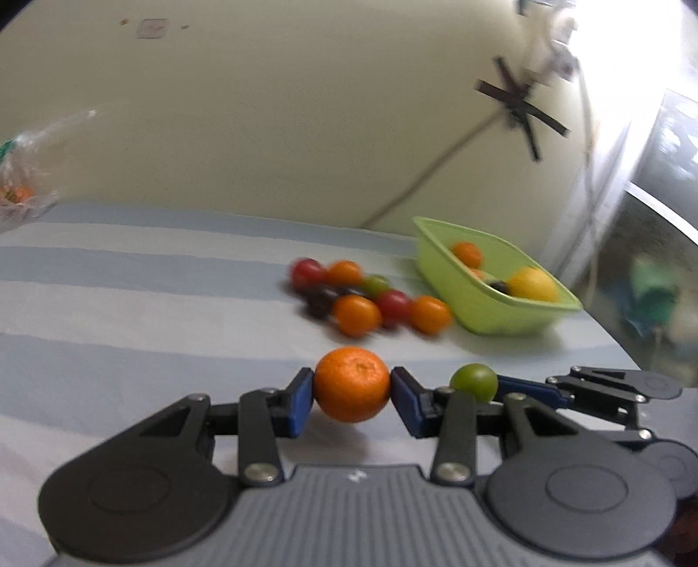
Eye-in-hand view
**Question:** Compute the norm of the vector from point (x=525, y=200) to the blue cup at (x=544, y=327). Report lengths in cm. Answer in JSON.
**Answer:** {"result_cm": null}

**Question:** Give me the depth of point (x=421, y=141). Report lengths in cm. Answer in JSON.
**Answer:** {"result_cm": 40.8}

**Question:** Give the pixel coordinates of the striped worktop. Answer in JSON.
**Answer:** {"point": [131, 305]}

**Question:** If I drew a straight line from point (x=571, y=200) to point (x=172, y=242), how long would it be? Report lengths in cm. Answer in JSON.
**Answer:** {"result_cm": 71.8}

